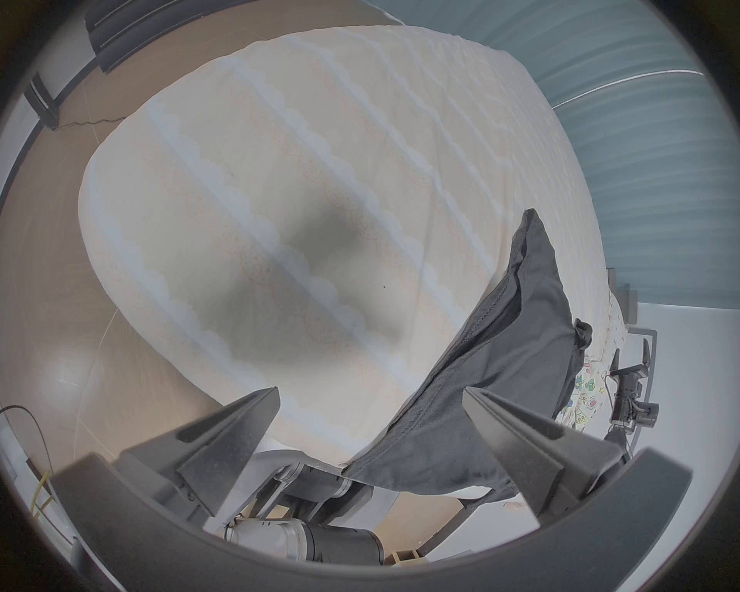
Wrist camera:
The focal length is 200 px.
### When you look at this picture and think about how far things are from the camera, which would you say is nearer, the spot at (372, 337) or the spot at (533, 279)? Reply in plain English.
In the comparison between the spot at (372, 337) and the spot at (533, 279), the closer to the camera is the spot at (372, 337).

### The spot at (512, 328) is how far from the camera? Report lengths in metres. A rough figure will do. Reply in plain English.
The spot at (512, 328) appears at a camera distance of 0.21 meters.

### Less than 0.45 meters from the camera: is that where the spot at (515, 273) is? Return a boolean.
true

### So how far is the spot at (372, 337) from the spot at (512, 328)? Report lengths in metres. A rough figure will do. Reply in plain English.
The direct distance between the spot at (372, 337) and the spot at (512, 328) works out to 0.19 meters.

